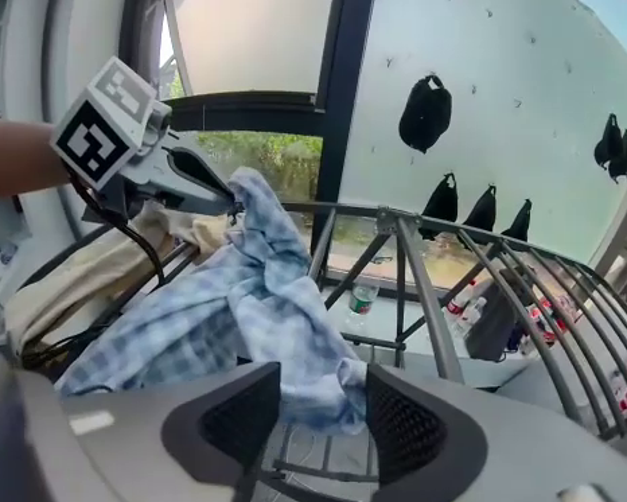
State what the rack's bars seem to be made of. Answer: Metal
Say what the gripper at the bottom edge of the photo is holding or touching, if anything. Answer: A checkered cloth
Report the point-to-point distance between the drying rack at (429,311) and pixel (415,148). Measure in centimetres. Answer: 65.1 cm or so.
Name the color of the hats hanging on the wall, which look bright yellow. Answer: They're black, not yellow
